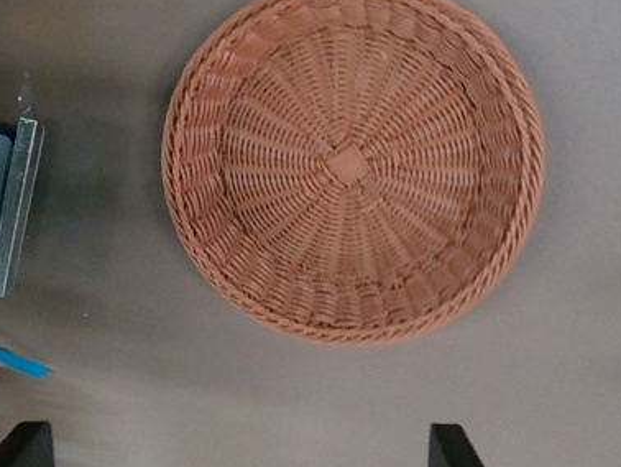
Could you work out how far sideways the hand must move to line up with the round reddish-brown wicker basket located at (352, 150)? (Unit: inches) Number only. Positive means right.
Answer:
+2.5
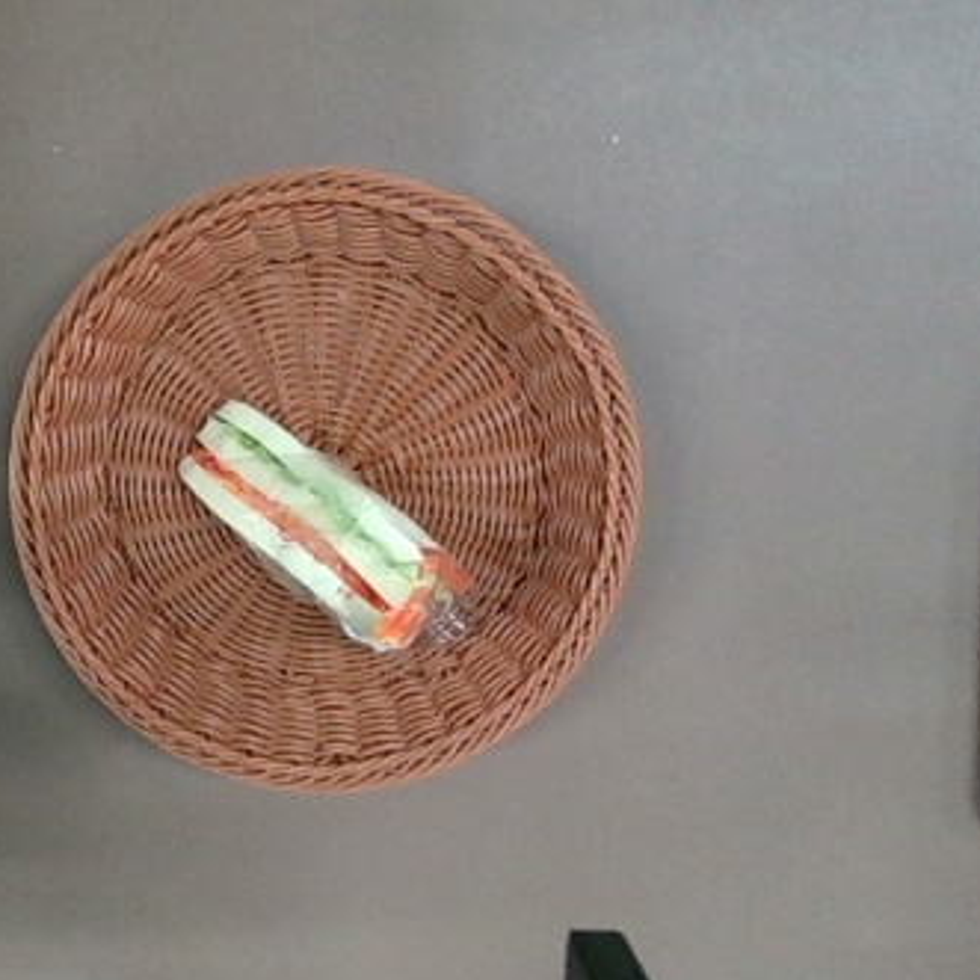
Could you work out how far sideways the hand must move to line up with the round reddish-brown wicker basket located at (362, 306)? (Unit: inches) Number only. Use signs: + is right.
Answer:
+1.3
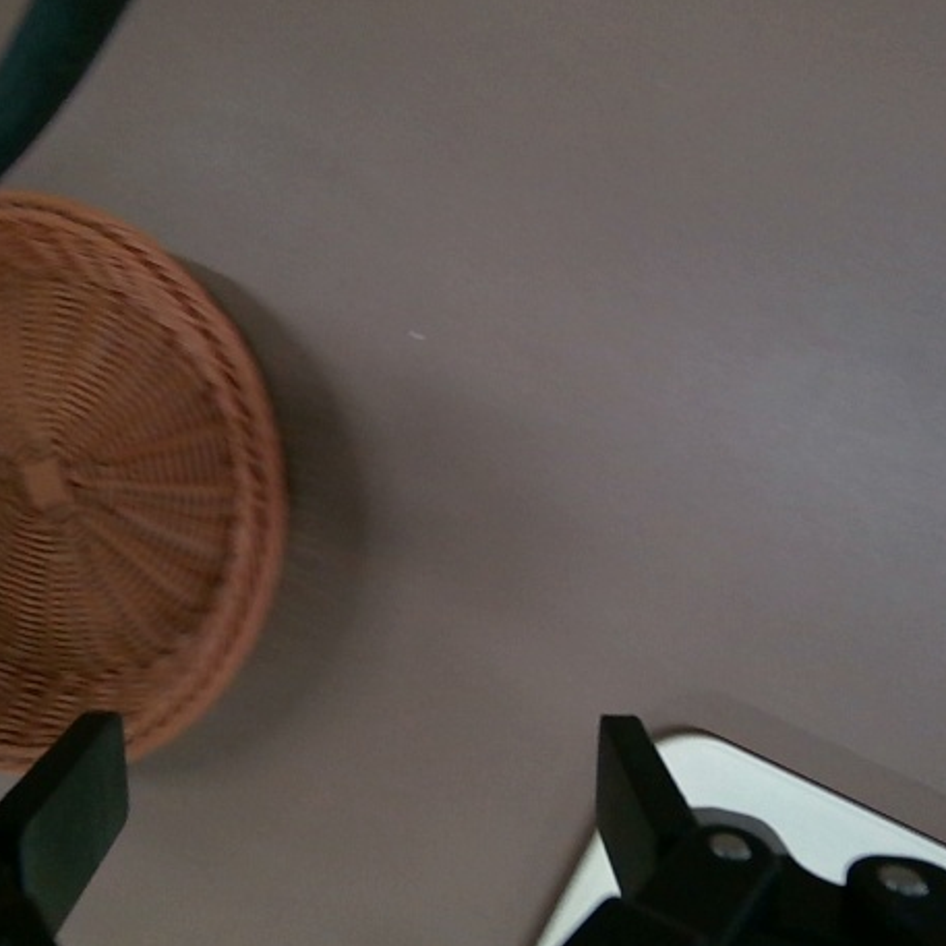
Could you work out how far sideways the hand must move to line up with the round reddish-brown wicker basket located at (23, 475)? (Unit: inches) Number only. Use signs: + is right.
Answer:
-8.2
